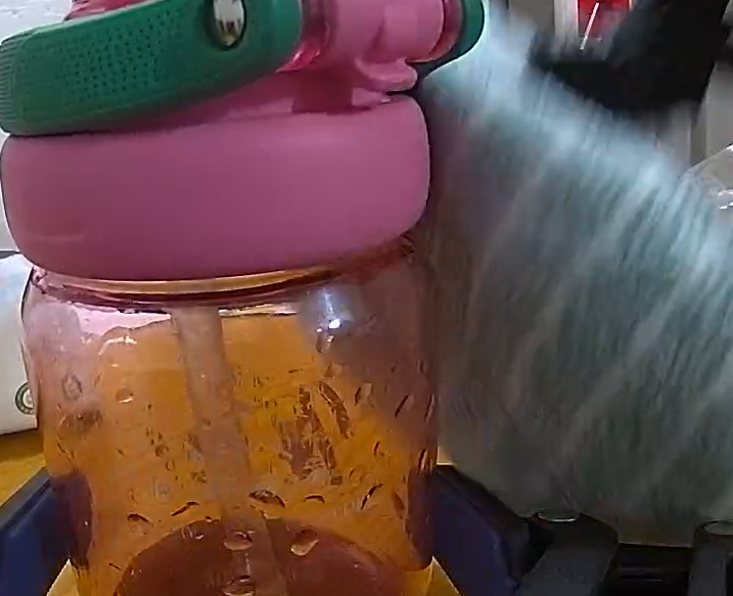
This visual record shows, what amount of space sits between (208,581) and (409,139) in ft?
0.239

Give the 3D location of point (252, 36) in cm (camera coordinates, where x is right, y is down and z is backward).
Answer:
(-1.3, -3.0, -8.3)

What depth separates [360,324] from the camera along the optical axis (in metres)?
0.107

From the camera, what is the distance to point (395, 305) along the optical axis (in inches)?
4.44

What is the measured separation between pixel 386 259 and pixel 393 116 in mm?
21

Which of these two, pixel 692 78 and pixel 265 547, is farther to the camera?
pixel 692 78

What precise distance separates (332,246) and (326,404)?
2.3 centimetres

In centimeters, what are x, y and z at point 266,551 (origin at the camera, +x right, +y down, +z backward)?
(-1.4, 3.8, -10.9)

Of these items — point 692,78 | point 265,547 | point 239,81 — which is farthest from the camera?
point 692,78

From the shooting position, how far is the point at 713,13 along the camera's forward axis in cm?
12.7

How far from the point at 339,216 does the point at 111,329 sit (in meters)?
0.035

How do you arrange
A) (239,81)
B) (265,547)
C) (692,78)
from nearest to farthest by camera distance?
(239,81)
(265,547)
(692,78)

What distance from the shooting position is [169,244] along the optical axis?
0.094m

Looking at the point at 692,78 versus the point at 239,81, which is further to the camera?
the point at 692,78

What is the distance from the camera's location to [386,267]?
11.1 centimetres

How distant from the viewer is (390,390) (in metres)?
0.113

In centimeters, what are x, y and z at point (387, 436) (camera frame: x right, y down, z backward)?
(0.3, 2.1, -11.4)

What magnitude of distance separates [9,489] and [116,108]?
0.249 metres

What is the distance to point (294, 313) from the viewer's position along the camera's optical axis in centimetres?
10.2

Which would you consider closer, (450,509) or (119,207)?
(119,207)

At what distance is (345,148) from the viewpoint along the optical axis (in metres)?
0.098

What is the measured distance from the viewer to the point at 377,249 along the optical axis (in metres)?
0.108
